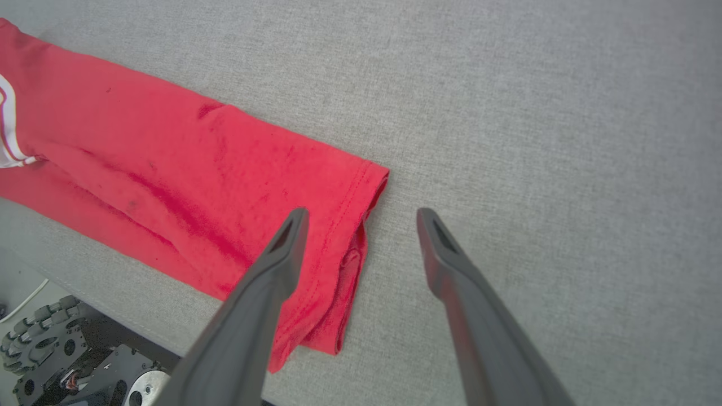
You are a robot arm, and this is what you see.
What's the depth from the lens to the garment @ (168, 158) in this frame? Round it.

approx. 8 in

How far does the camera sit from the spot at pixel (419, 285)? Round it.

approx. 7 in

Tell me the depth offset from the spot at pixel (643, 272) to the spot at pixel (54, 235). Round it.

approx. 3 in

